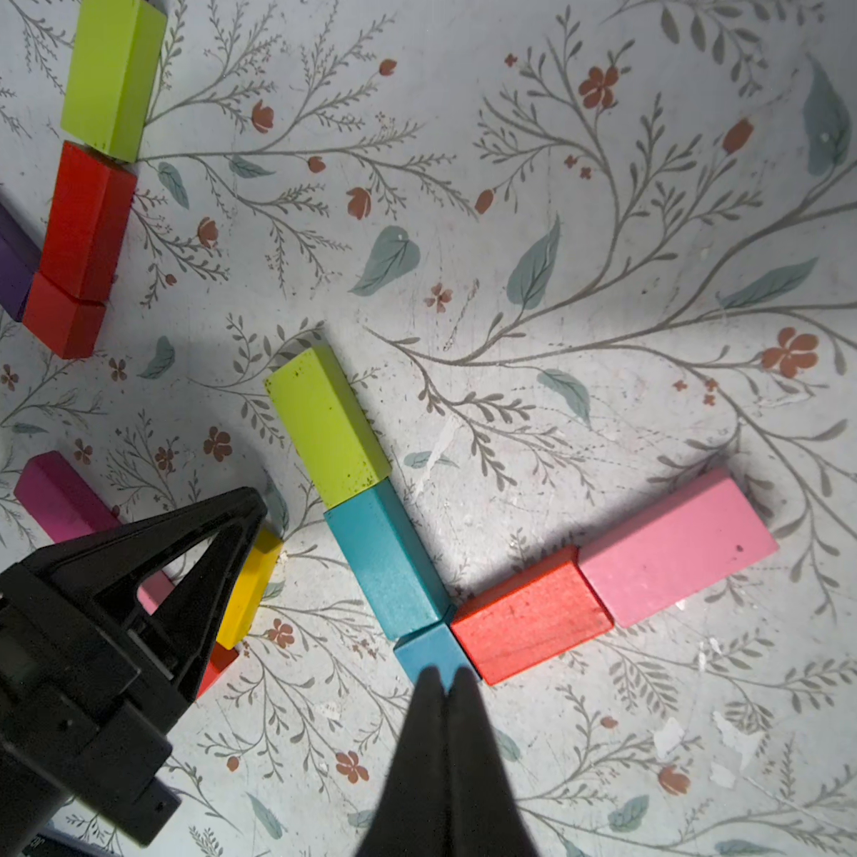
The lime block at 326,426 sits 20.2 cm from the camera.
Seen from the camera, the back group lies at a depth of 22.2 cm.
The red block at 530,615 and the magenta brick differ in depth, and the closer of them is the red block.
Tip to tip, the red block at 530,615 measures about 5.8 cm.
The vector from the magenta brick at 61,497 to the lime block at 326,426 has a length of 17.0 cm.
